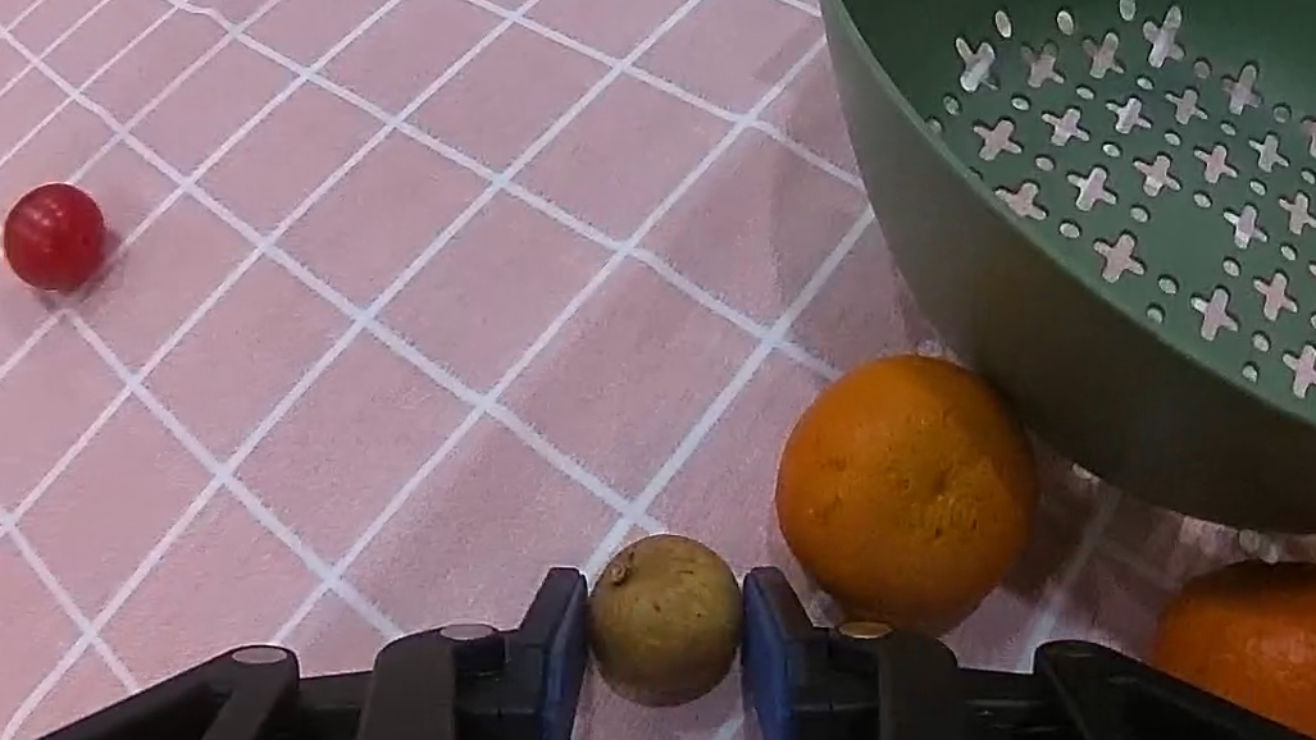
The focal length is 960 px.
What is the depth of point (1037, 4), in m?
0.23
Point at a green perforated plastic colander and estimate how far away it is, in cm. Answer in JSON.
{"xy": [939, 50], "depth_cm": 22.3}
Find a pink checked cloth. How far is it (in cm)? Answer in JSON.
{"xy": [312, 50], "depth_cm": 25.5}
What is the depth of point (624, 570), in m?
0.14
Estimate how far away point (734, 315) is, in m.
0.20
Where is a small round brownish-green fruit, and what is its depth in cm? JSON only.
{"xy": [666, 620], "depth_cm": 13.9}
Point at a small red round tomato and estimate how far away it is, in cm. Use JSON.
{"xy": [51, 238], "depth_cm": 20.5}
